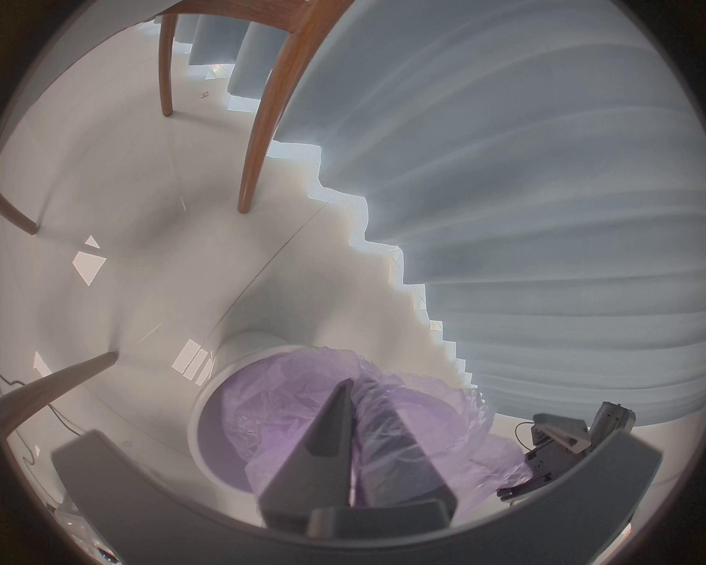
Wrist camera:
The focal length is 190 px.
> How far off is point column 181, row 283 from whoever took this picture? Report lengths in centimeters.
roughly 29.3cm
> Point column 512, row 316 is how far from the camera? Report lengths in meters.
roughly 0.464m
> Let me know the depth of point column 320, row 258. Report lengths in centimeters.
roughly 48.5cm
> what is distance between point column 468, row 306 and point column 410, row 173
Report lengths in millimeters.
roughly 457mm
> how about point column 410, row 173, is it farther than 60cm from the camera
no
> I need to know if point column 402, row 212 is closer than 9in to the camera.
no
